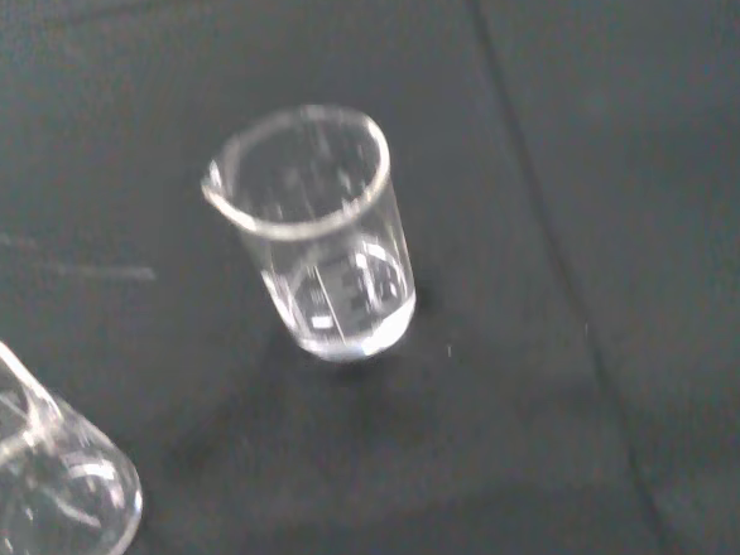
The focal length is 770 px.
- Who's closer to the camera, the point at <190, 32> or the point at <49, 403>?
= point at <49, 403>
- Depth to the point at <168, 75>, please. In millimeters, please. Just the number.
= 518
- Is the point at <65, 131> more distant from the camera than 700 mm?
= no
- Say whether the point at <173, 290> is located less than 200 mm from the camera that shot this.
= no
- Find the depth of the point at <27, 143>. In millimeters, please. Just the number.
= 498
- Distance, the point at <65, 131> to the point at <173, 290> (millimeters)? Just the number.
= 168
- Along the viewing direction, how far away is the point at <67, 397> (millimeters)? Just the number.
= 370
